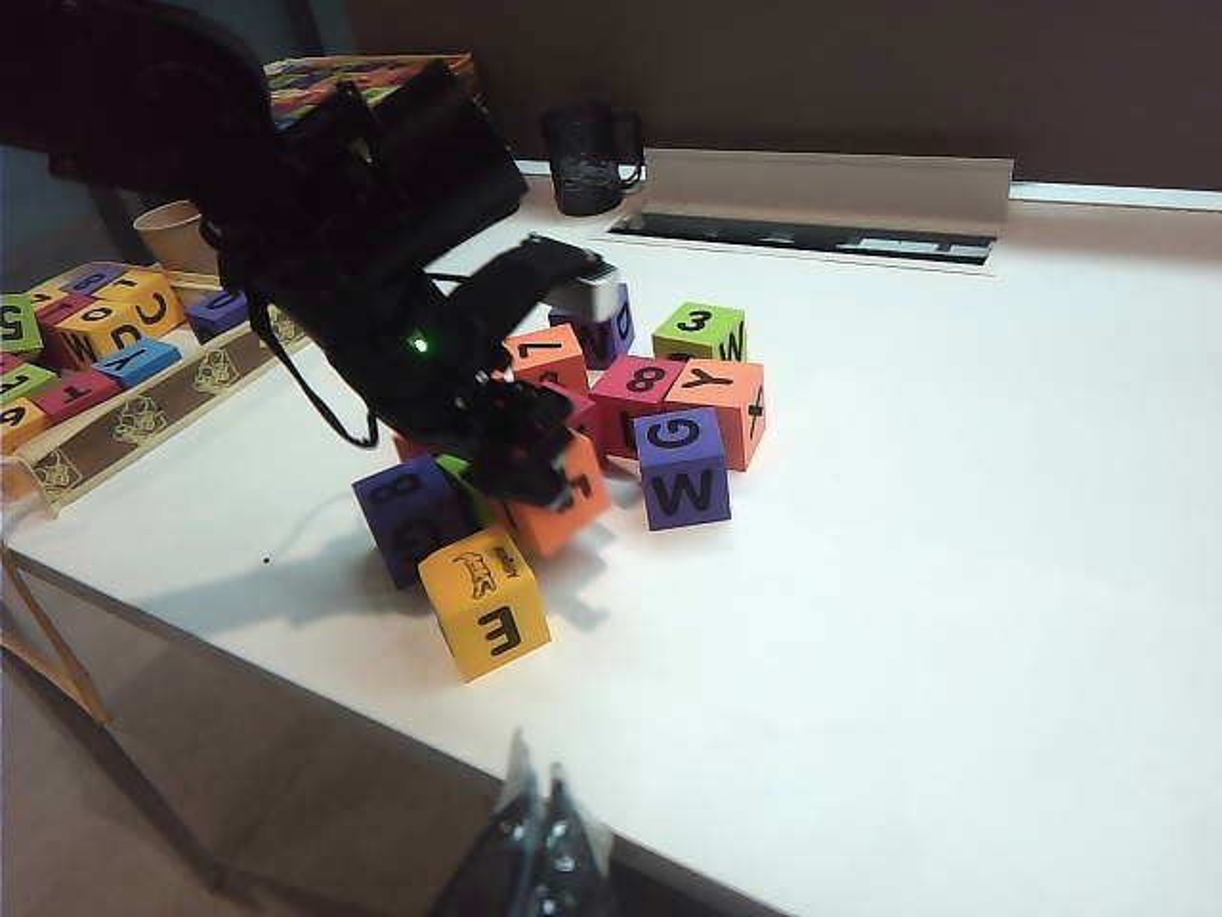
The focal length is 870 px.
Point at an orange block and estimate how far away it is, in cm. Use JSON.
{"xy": [537, 526], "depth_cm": 45.6}
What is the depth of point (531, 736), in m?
0.42
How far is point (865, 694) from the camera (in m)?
0.41
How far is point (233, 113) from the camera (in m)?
0.31
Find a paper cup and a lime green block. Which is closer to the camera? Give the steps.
Paper cup: at (167, 228), depth ≈ 82.8 cm
Lime green block: at (707, 333), depth ≈ 60.6 cm
Compare the depths: 60.6 < 82.8
Closer to the camera: lime green block
